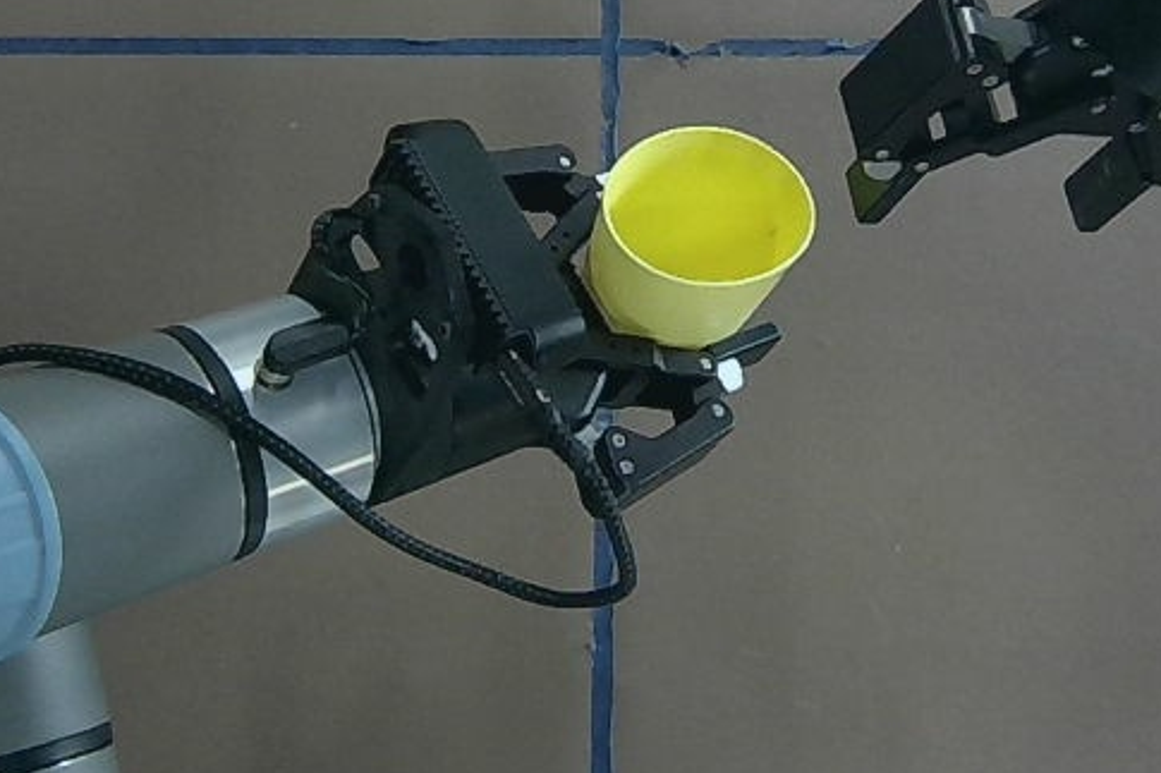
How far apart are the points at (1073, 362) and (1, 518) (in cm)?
55.0
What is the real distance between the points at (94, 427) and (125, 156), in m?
0.43
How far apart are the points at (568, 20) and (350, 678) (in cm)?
35.8
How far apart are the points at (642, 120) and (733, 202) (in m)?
0.25
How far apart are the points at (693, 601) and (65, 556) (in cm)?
39.1
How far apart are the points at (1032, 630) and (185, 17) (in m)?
0.54
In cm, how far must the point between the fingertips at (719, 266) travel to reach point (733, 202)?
2.7
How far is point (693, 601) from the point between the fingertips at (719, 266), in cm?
21.4
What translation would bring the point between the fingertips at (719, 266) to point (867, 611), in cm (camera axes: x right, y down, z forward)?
7.6, 16.5, 13.9
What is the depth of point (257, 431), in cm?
49.2
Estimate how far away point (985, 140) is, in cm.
51.9
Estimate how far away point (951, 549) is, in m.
0.80
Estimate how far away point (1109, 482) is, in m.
0.82
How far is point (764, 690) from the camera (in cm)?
78.3
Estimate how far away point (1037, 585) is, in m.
0.80
